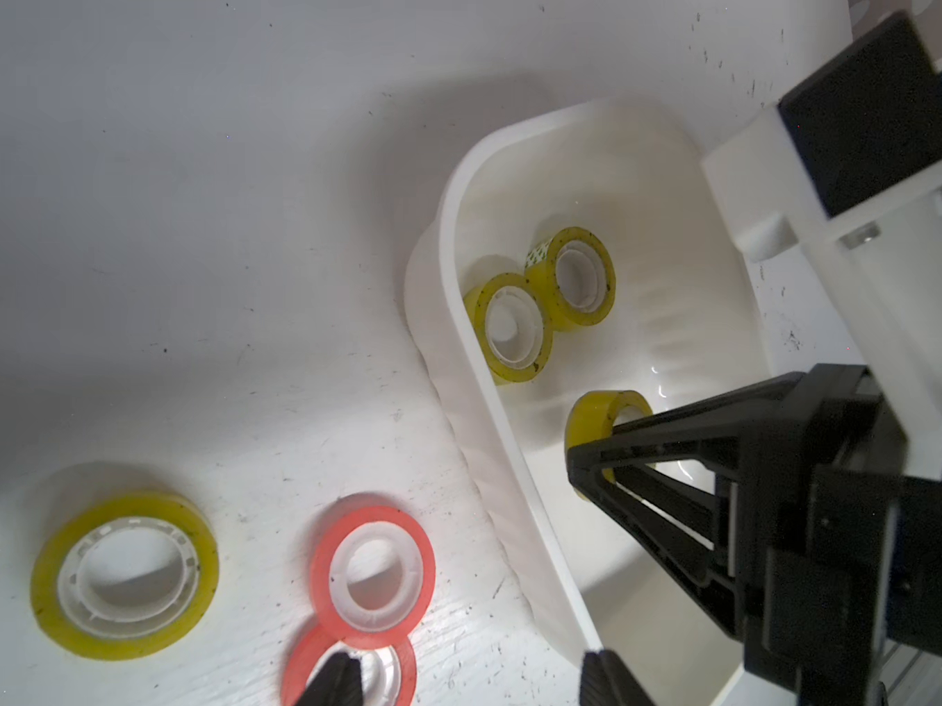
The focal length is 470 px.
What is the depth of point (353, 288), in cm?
20.1
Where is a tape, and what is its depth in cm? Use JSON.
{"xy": [124, 582], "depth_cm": 15.8}
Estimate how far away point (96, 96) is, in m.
0.16
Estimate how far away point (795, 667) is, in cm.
11.0
